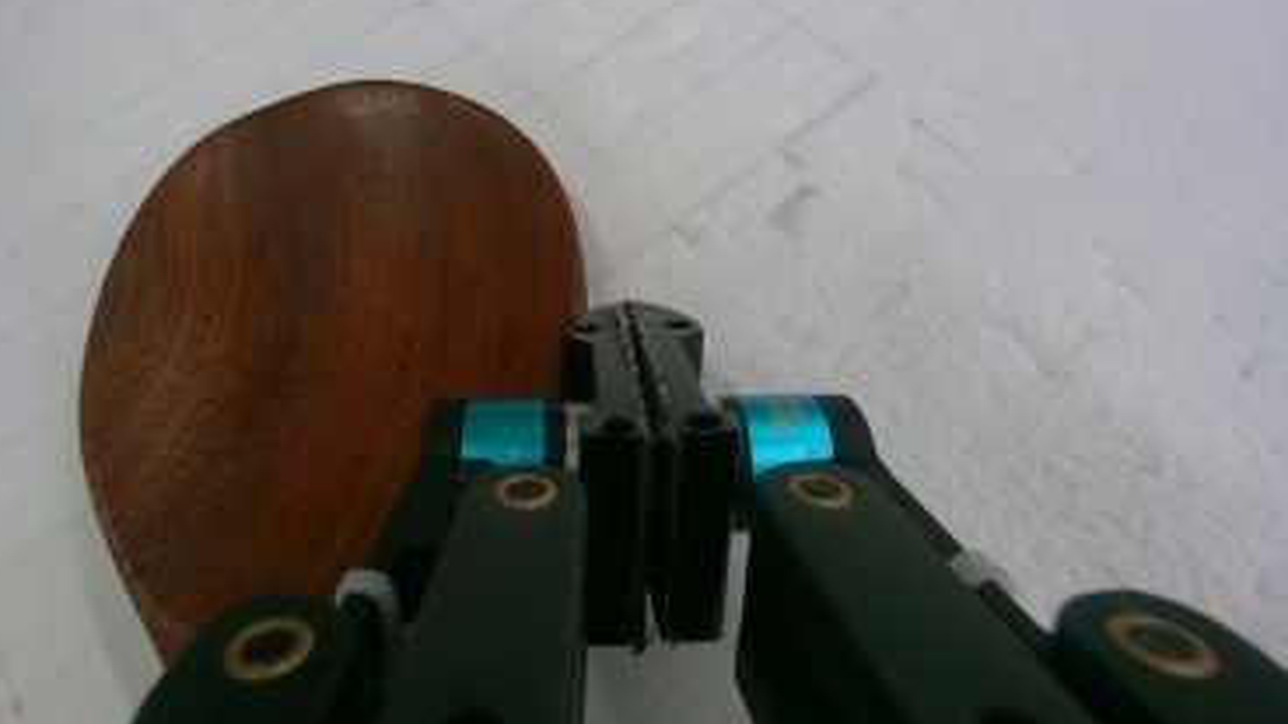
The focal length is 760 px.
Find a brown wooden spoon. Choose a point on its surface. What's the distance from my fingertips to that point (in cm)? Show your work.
Where the fingertips would meet: at (605, 385), depth ≈ 11.2 cm
Brown wooden spoon: at (341, 281), depth ≈ 9.9 cm
Ahead = object depth − fingertip depth = 9.9 − 11.2 = -1.3 cm
Right of the fingertips ≈ -3.5 cm
Down from the fingertips ≈ -1.4 cm
Total distance = √(ahead² + right² + down²) = √((-1.3)² + (-3.5)² + (-1.4)²) = 4.0 cm
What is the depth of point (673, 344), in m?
0.085
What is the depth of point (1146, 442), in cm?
10.0
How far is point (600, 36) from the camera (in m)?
0.147
